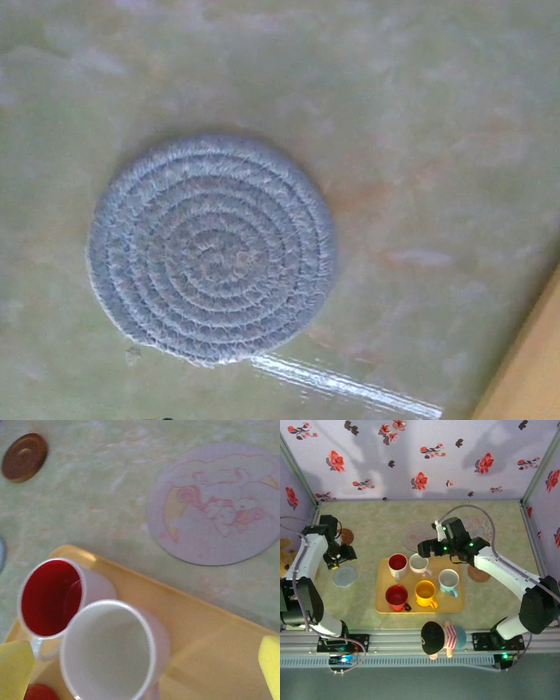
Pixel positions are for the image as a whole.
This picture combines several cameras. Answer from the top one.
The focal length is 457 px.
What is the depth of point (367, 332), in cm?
22.7
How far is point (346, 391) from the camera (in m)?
0.237
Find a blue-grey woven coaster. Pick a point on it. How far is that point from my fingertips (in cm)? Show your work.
Where the fingertips would meet: at (324, 415), depth ≈ 9.5 cm
Blue-grey woven coaster: at (212, 247), depth ≈ 20.5 cm
Ahead = object depth − fingertip depth = 20.5 − 9.5 = 11.0 cm
Right of the fingertips ≈ -4.9 cm
Down from the fingertips ≈ -4.1 cm
Distance = √(ahead² + right² + down²) = √(11.0² + (-4.9)² + (-4.1)²) = 12.7 cm
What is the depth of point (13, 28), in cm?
17.2
